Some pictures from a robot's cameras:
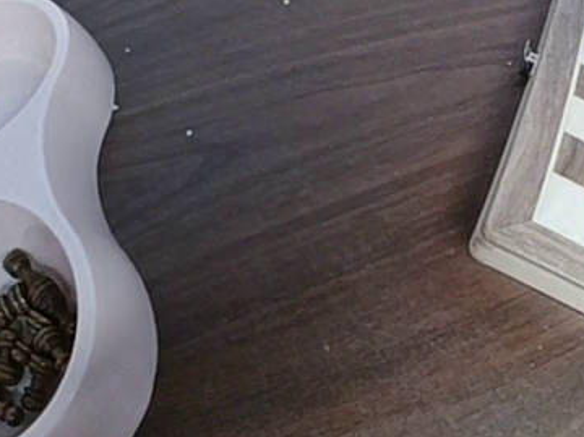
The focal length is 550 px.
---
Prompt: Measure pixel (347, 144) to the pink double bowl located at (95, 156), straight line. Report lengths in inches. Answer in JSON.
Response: {"estimate_in": 5.6}

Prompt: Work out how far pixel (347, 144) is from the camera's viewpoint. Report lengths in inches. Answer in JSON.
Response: {"estimate_in": 11.8}

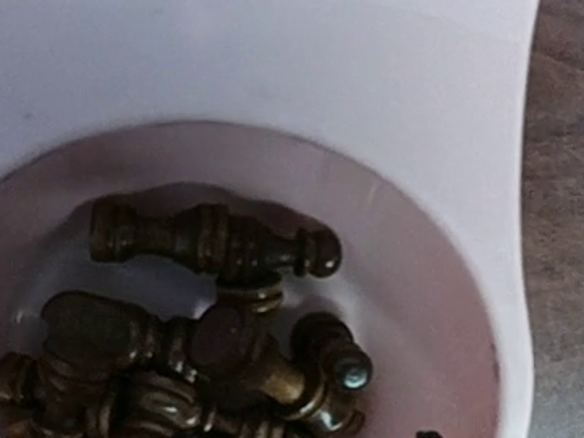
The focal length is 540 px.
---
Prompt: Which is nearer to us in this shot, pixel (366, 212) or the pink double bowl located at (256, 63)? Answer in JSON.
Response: {"estimate": "pink double bowl located at (256, 63)"}

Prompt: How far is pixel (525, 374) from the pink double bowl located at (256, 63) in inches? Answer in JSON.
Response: {"estimate_in": 3.2}

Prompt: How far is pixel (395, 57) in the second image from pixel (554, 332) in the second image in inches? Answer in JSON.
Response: {"estimate_in": 4.9}

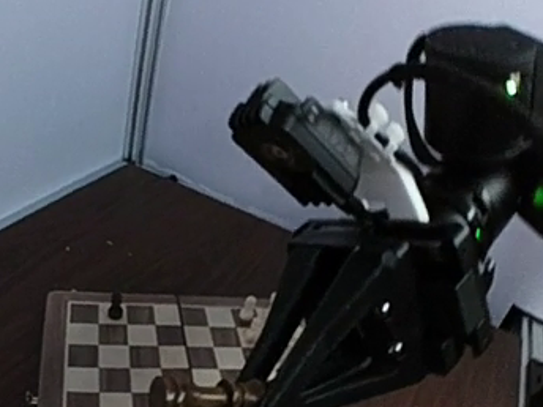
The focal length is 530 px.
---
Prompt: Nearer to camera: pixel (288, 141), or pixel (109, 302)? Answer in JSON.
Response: {"estimate": "pixel (288, 141)"}

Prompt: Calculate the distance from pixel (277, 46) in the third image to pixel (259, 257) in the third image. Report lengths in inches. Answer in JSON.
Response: {"estimate_in": 12.8}

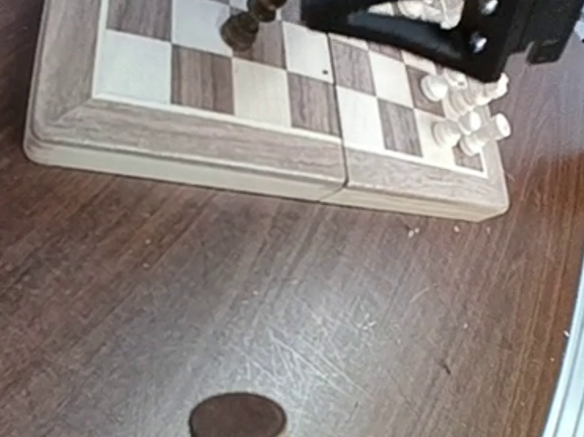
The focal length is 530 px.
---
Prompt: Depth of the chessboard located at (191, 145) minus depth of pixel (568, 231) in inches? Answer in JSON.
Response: {"estimate_in": -8.4}

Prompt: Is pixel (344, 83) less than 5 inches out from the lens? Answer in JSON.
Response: {"estimate": false}

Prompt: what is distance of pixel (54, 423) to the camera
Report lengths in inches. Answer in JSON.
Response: {"estimate_in": 6.9}

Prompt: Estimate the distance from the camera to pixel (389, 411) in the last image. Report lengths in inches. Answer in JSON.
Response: {"estimate_in": 10.3}

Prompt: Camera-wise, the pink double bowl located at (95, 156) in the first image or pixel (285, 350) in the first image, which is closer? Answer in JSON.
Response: {"estimate": "pixel (285, 350) in the first image"}

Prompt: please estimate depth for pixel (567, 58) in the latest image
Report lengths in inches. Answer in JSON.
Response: {"estimate_in": 21.4}

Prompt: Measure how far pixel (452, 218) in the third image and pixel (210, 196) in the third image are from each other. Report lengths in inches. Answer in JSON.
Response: {"estimate_in": 27.4}

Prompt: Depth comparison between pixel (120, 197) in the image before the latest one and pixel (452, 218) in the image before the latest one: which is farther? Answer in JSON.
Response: {"estimate": "pixel (120, 197) in the image before the latest one"}

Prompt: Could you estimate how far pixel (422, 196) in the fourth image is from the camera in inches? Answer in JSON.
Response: {"estimate_in": 11.2}

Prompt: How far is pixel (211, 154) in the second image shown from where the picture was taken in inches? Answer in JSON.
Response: {"estimate_in": 3.8}

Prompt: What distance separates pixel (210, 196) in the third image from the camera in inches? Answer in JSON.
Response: {"estimate_in": 36.2}

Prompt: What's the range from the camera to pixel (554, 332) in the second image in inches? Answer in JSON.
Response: {"estimate_in": 6.6}

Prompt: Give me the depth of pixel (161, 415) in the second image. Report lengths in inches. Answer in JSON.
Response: {"estimate_in": 4.4}

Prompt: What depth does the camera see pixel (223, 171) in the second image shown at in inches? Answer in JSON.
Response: {"estimate_in": 4.2}

